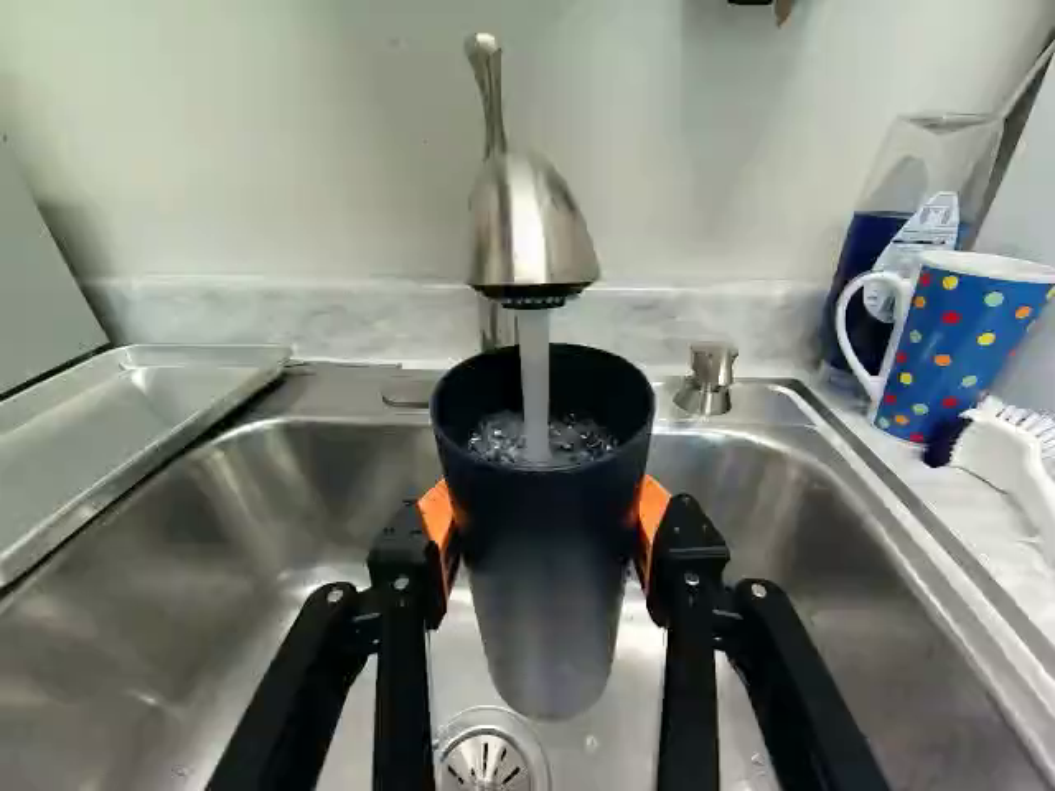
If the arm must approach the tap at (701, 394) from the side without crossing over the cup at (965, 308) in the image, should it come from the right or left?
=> Left
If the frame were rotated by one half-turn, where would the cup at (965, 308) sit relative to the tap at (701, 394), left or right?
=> Left
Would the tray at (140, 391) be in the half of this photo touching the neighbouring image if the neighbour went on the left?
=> Yes
